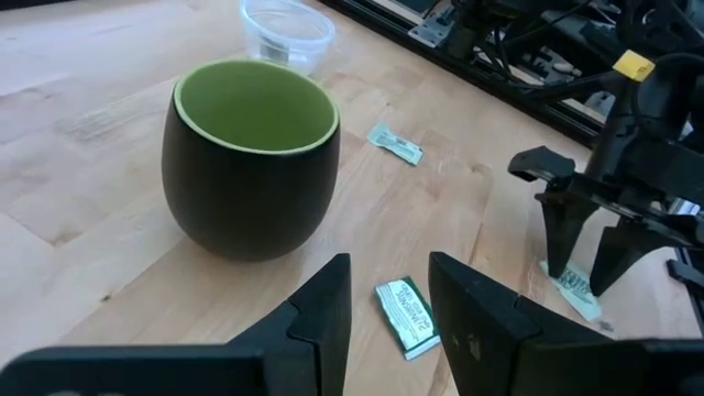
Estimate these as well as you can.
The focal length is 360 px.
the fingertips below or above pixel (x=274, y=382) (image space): above
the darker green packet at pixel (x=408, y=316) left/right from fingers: right 27 millimeters
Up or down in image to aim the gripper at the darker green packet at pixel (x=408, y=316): down
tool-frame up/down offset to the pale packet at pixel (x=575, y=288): down 131 millimeters
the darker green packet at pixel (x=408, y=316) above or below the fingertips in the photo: below
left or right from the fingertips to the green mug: left
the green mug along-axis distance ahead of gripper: 64 millimeters
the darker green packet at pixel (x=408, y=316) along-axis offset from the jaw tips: 111 millimeters
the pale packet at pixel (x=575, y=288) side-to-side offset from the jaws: right 193 millimeters
